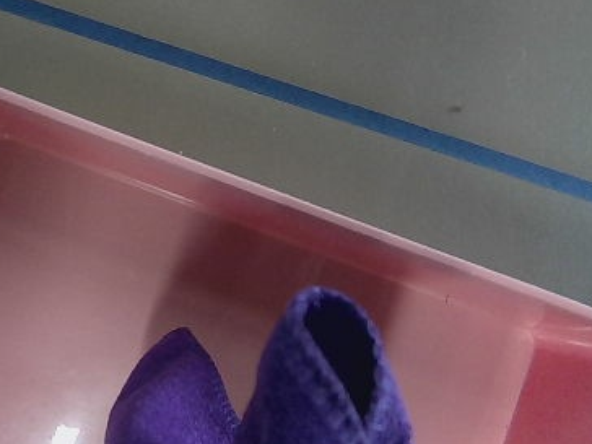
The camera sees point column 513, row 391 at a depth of 411 mm.
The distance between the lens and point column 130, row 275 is 378 mm.
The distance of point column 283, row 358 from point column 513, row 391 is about 290 mm.
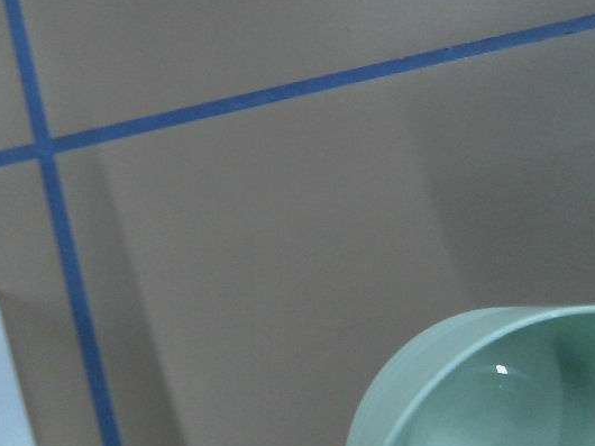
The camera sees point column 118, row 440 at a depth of 297 mm.
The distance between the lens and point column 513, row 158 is 333 mm.
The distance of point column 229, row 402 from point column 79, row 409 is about 84 mm.
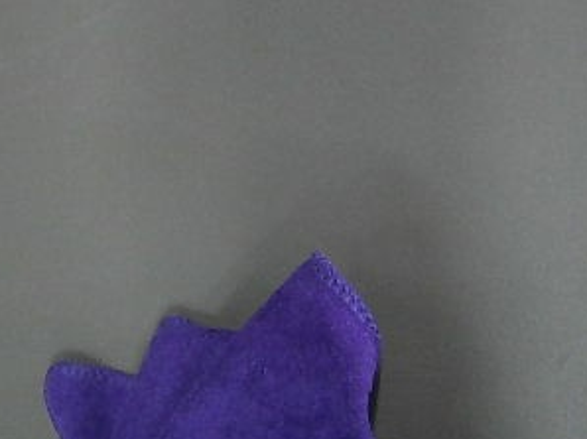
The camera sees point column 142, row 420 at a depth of 341 mm.
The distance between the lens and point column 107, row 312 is 362 mm.
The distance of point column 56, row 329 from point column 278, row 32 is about 147 mm.
